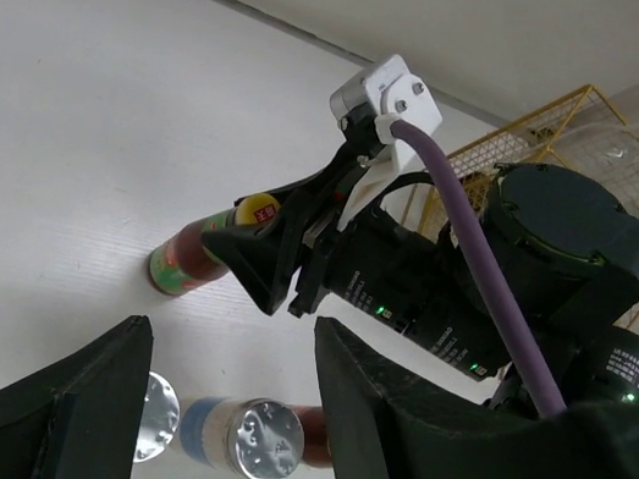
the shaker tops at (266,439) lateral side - Right.
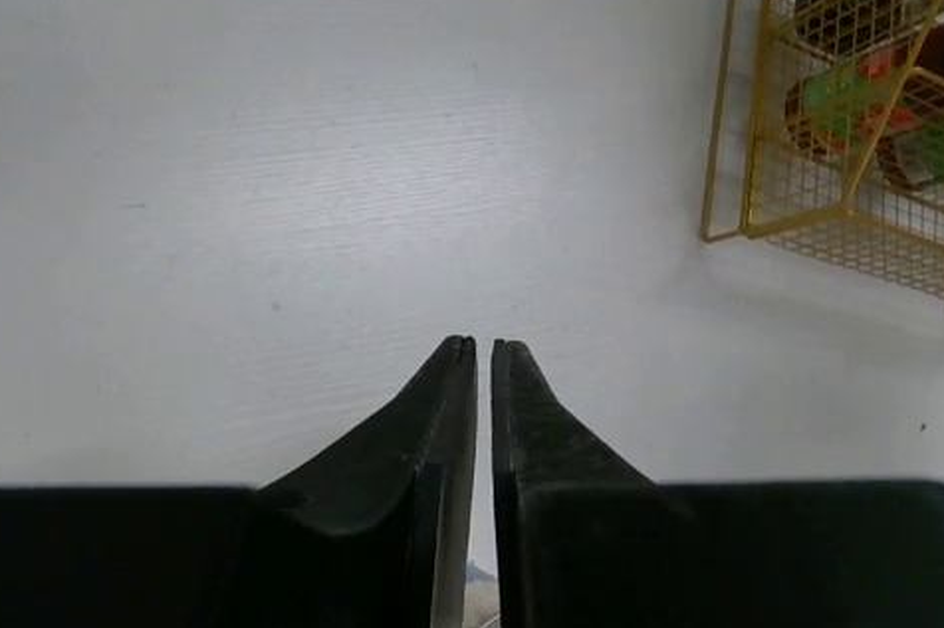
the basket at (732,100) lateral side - Right.
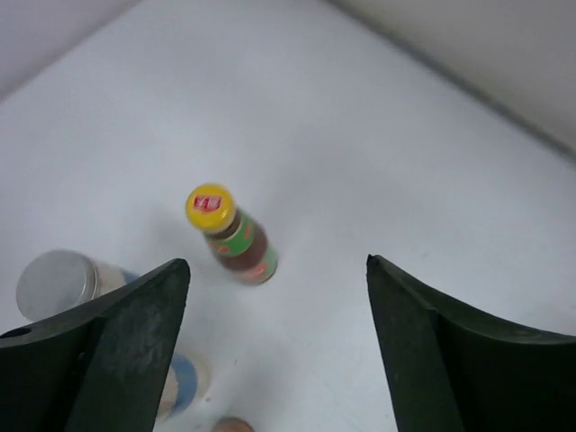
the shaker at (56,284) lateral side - Left.
